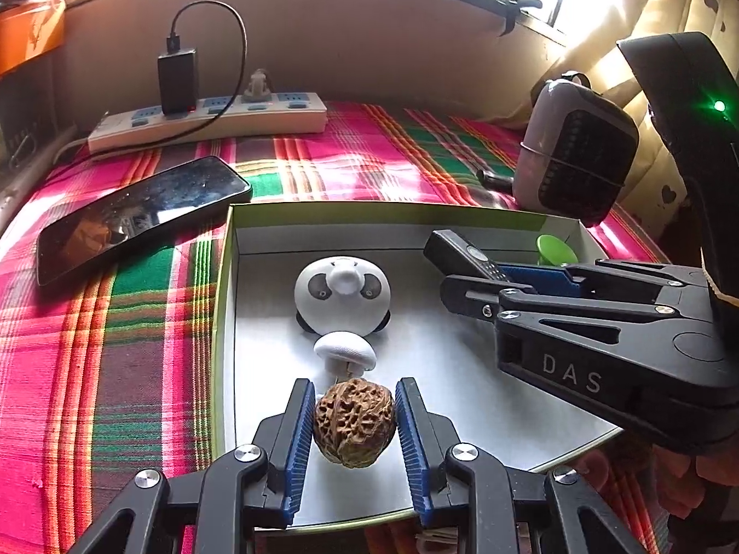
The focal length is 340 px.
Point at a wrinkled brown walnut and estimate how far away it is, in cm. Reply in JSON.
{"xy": [354, 423], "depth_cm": 10.1}
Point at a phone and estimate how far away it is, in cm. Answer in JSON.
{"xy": [145, 213], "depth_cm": 18.4}
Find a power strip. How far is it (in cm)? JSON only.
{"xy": [291, 111], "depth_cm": 28.8}
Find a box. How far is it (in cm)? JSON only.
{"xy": [260, 349], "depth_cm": 14.7}
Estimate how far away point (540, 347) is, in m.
0.082
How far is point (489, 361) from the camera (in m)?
0.162
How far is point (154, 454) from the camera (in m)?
0.110
